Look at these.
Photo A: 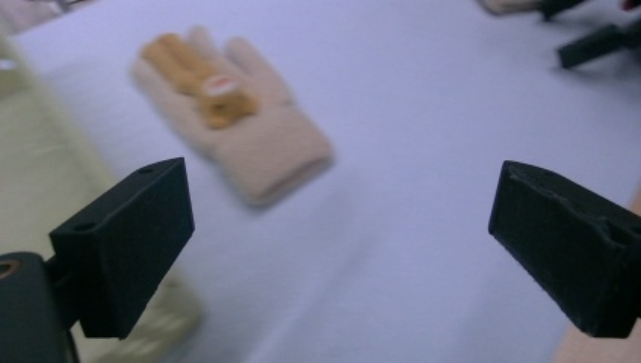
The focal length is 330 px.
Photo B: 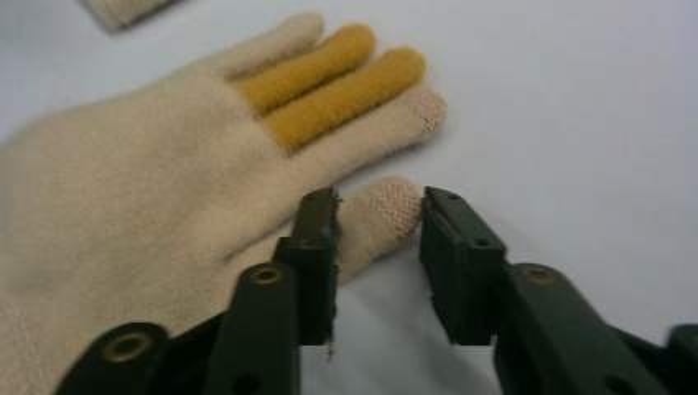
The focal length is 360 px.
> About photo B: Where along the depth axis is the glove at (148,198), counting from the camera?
11.8 cm
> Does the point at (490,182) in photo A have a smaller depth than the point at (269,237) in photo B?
no
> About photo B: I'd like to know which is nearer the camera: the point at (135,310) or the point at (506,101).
the point at (135,310)
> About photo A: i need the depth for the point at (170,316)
17.5 cm
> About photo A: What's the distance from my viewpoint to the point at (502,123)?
26.2 cm
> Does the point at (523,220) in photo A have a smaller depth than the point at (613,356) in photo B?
no
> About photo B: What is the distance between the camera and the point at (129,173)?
12.2 cm
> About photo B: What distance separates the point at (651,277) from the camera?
10.7 cm
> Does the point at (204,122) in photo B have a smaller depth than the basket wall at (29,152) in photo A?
yes
